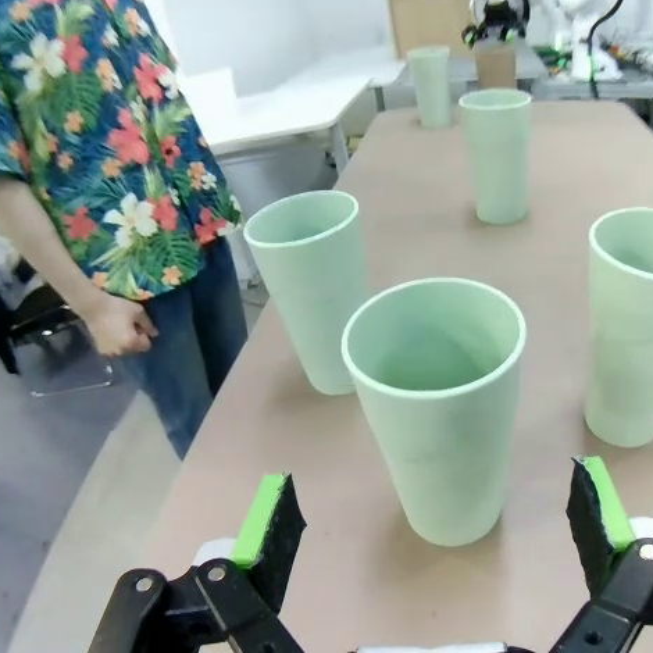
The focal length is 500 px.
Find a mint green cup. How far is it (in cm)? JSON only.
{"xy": [431, 348], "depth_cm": 29.8}
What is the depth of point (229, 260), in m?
0.990
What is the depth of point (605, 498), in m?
0.108
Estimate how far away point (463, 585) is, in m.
0.293
